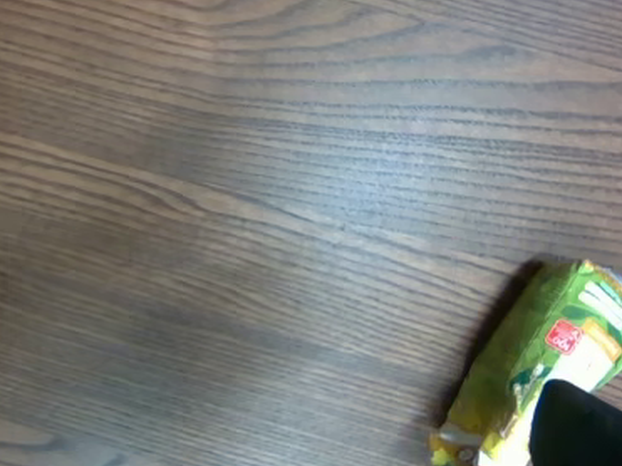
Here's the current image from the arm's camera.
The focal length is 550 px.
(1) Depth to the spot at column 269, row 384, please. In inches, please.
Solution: 12.4 inches
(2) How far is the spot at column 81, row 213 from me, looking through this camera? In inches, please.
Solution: 11.7 inches
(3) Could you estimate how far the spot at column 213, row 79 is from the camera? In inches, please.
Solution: 11.9 inches
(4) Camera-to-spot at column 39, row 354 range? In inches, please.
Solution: 11.8 inches
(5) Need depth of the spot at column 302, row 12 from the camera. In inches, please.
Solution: 12.1 inches
